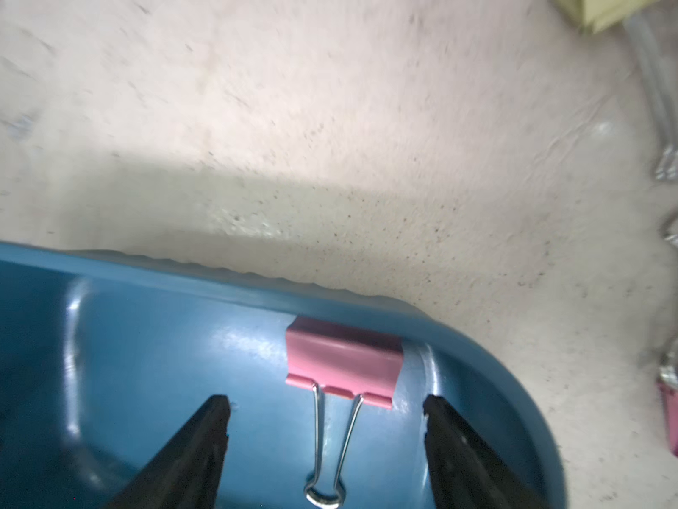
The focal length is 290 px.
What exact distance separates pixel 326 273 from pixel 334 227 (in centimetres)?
2.2

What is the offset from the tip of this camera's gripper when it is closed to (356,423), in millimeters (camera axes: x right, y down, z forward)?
(13, 33, 57)

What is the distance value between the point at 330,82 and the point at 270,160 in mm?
45

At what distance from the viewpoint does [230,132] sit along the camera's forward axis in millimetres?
146

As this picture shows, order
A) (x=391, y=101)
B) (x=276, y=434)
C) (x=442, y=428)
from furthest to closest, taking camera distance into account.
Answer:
(x=276, y=434)
(x=391, y=101)
(x=442, y=428)

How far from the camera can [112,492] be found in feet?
0.566

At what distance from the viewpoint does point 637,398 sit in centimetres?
13.4

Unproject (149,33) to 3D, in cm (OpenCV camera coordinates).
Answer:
(-10.1, -11.0, 14.7)

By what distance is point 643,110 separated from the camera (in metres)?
0.124

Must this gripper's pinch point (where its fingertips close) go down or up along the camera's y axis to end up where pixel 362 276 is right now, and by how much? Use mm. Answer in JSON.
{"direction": "up", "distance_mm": 40}

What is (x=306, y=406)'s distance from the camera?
6.08 inches

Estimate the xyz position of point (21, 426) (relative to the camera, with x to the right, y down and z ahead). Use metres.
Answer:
(-0.176, 0.088, 0.150)

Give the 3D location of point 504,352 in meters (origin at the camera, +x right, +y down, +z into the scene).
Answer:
(0.078, 0.043, 0.140)

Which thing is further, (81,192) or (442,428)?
(81,192)

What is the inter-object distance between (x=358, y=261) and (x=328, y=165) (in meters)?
0.047

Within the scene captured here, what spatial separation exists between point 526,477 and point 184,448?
9.8 cm

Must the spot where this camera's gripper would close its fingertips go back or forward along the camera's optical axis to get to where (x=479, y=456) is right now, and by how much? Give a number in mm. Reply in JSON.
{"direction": "back", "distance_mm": 25}

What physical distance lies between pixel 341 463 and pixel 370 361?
0.068 meters

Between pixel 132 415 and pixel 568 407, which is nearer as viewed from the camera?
pixel 568 407

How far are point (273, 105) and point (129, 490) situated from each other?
144 millimetres

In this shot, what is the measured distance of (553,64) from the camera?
0.126 m

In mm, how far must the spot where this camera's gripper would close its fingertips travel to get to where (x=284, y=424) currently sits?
77

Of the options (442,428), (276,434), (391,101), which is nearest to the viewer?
(442,428)

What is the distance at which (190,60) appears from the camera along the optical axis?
145mm

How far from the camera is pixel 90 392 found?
6.75 inches

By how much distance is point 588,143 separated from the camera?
0.127 meters

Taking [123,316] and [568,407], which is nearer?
[568,407]
